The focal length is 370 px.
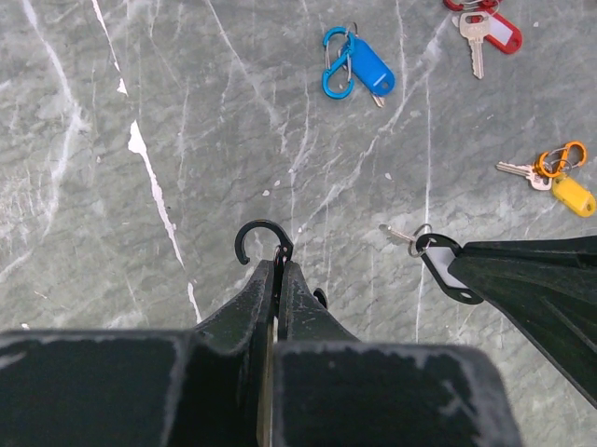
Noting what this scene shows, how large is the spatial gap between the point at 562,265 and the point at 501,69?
23.5 cm

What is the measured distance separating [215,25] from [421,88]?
16.0 centimetres

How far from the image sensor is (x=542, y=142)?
30.5 cm

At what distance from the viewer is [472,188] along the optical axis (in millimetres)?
290

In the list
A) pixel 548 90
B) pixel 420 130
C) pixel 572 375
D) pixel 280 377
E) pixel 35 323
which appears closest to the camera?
pixel 280 377

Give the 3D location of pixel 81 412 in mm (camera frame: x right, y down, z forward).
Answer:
(-19, 16, 32)

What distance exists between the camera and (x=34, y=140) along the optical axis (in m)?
0.23

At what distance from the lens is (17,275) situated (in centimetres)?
22.5

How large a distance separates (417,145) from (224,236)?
0.16 meters

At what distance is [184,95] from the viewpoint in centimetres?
24.7

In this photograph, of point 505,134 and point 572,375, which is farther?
point 505,134

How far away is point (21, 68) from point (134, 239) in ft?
0.42

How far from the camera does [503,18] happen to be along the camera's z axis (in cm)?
29.6

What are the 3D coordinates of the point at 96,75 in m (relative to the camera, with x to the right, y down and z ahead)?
(-0.131, -0.098, 0.237)

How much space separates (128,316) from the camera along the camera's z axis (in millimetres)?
237

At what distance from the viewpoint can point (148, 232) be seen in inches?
9.49

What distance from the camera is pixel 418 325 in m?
0.28

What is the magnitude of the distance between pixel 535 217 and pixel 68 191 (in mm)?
353

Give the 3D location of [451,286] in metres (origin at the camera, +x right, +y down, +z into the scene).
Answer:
(0.075, 0.029, 0.177)

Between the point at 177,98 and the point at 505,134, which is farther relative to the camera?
the point at 505,134

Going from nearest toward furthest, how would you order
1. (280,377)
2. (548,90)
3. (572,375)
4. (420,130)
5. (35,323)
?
(280,377) < (572,375) < (35,323) < (420,130) < (548,90)

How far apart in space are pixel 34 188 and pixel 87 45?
99 mm

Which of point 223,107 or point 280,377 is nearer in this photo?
point 280,377
